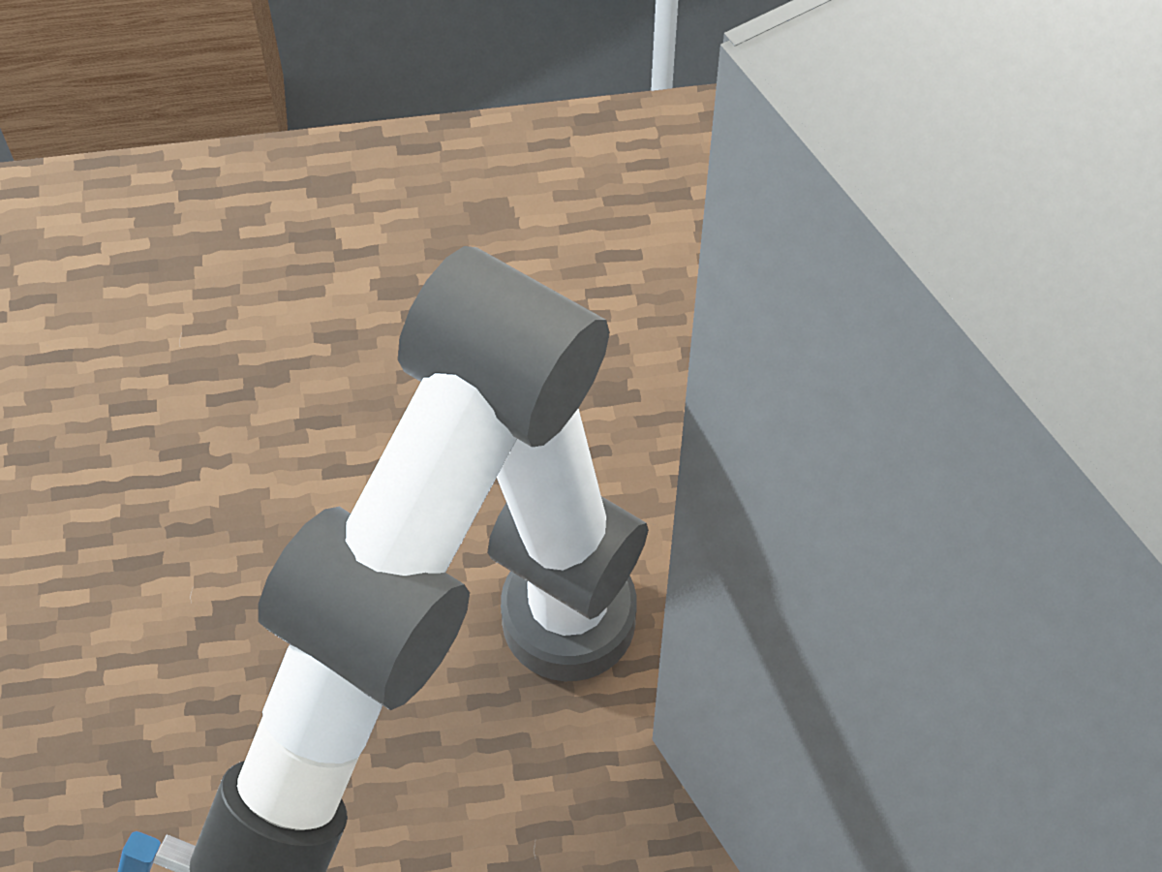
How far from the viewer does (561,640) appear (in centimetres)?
115.2

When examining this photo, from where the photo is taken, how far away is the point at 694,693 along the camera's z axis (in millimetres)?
1015

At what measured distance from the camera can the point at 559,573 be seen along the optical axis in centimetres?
106.6

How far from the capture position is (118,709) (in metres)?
1.166

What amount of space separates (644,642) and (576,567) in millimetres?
147

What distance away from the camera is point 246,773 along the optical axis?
2.849 ft

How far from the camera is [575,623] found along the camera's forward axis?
113.9cm

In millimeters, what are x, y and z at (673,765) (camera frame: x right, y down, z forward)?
(57, 202, 1139)

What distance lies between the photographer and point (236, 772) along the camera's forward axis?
88.9cm

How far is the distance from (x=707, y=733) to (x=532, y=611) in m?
0.173

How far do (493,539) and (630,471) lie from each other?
194mm

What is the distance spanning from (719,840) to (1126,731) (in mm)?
571

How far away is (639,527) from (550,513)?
114 mm

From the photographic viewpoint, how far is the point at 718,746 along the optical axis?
3.359 feet

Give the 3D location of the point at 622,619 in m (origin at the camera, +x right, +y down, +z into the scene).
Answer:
(0.026, 0.114, 1.159)

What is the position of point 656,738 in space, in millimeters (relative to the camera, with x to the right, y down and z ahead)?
(46, 186, 1146)

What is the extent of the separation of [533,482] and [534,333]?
0.144m

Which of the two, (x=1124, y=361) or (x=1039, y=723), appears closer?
(x=1124, y=361)

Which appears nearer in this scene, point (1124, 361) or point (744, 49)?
point (1124, 361)

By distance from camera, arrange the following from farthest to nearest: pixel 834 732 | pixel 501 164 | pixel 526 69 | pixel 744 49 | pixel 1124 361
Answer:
1. pixel 526 69
2. pixel 501 164
3. pixel 834 732
4. pixel 744 49
5. pixel 1124 361

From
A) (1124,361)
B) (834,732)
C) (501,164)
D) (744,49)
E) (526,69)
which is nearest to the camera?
(1124,361)

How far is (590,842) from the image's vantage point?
1.124 m
